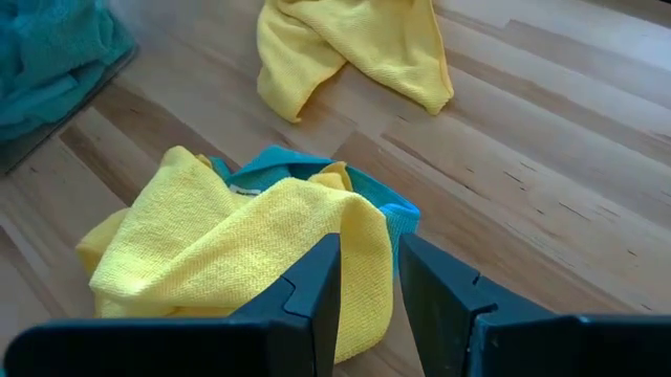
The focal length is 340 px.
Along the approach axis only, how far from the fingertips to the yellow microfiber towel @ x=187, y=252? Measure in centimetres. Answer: 7.2 centimetres.
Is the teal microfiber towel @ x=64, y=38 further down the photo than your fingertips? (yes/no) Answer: No.
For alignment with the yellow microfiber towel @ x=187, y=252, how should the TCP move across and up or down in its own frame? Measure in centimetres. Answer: Left 9.9 centimetres, down 4.6 centimetres.
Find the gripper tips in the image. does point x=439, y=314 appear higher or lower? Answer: Lower.
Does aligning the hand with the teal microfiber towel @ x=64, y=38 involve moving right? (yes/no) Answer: No.
